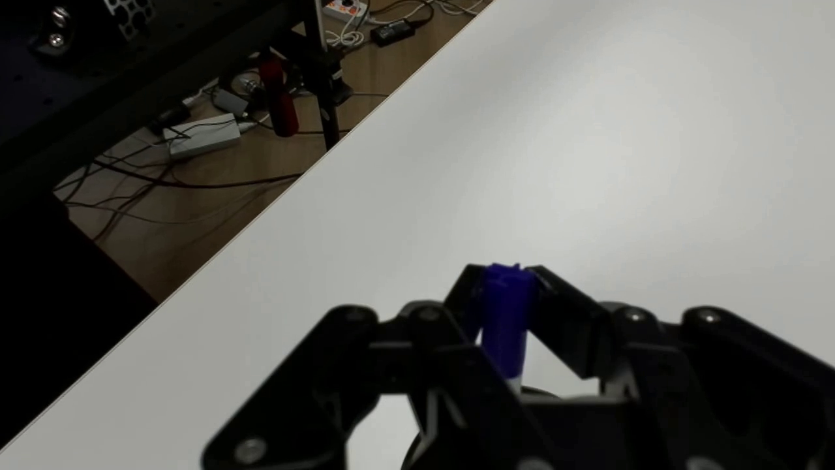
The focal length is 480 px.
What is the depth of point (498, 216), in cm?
35.9
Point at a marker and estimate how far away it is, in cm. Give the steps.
Position in the image: (509, 282)
Edge pixels: (482, 322), (526, 329)
Span in the image = √((526 − 482)² + (329 − 322)²) = 45 px
Actual span ≈ 1.5 cm
Depth = focal length × actual span / span in the image = 480 × 1.5 / 45 = 16.0 cm
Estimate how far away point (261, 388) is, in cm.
9.9
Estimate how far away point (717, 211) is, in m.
0.371
